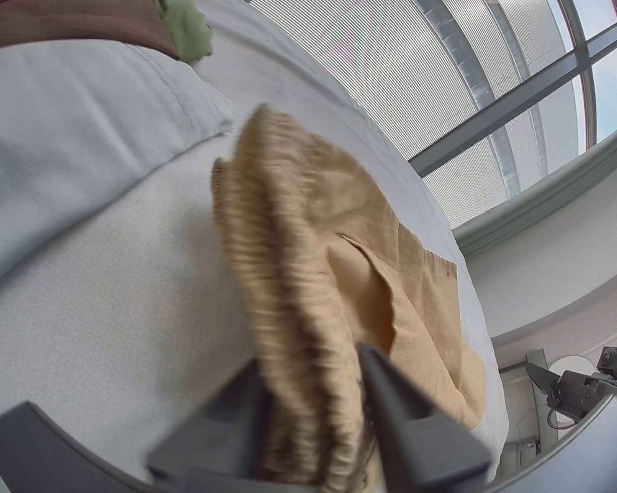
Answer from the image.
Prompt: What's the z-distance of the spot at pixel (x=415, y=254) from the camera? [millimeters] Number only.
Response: 213

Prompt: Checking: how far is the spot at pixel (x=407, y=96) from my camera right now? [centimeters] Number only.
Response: 94.6

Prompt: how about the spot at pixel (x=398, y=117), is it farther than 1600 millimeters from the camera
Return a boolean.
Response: false

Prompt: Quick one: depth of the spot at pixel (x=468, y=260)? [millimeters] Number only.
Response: 1677

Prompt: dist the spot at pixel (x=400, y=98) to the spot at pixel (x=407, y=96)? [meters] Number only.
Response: 0.041

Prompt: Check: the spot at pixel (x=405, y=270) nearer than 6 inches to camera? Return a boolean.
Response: false

